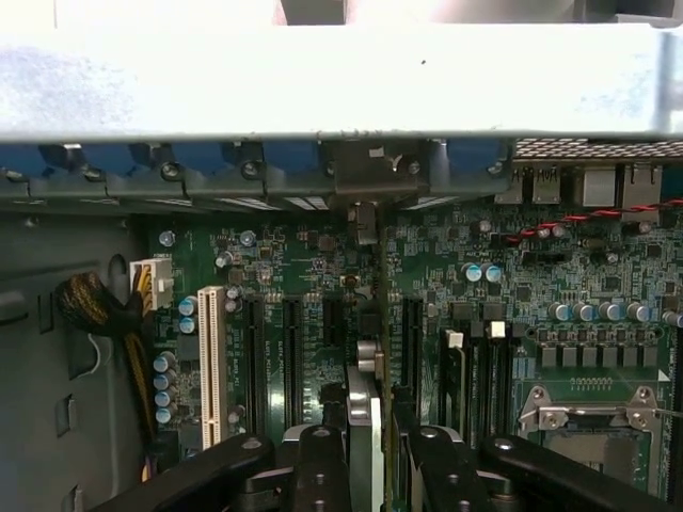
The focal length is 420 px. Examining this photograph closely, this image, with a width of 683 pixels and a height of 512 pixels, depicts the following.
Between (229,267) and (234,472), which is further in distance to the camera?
(229,267)

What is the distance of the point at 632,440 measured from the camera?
22.0cm

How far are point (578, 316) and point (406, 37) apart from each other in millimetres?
194

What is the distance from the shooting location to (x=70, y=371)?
16.6 cm

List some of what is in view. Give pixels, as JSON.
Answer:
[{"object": "gpu card", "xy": [365, 385]}]

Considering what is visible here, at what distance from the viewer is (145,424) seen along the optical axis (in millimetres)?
216

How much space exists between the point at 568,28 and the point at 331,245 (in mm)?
159

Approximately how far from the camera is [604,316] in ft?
0.693

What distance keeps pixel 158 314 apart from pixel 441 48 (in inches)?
7.83

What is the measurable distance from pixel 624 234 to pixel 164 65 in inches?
8.90

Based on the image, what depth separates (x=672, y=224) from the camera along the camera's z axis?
0.697ft

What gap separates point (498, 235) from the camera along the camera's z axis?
0.210m

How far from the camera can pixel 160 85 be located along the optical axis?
0.210 feet

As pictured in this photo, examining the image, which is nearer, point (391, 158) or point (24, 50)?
point (24, 50)

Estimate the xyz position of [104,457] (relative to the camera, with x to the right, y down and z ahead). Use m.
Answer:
(-0.107, 0.089, 0.188)

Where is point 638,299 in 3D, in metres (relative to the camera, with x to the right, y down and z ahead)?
(0.154, 0.020, 0.215)

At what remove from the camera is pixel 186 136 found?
6.6cm

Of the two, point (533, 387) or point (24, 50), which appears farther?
point (533, 387)
